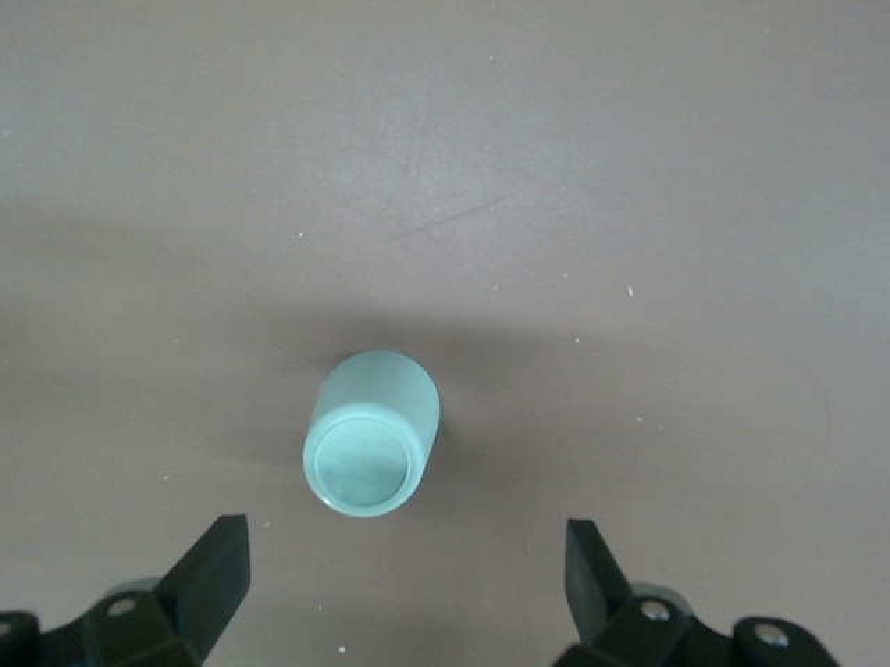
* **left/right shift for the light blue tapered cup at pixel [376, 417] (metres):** left 0.021
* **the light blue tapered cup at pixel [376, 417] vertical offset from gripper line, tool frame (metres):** up 0.013
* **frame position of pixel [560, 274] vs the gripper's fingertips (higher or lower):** higher
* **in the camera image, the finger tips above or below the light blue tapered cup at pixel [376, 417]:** below
